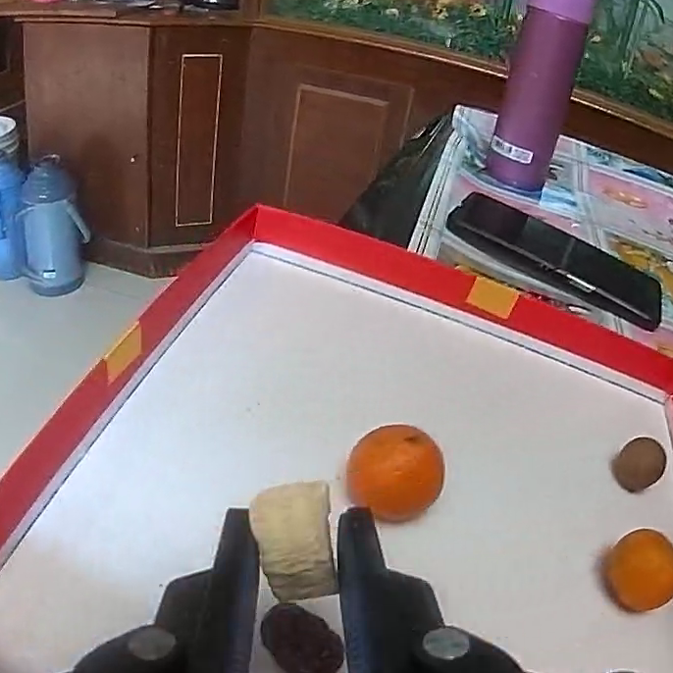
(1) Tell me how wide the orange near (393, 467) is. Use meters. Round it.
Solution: About 0.03 meters.
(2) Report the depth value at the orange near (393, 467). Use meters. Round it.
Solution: Approximately 0.19 meters.
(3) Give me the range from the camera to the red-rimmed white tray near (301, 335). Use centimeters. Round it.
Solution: Close to 28 centimeters.
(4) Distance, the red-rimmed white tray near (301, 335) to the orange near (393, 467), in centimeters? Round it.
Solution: Best guess: 11 centimeters.
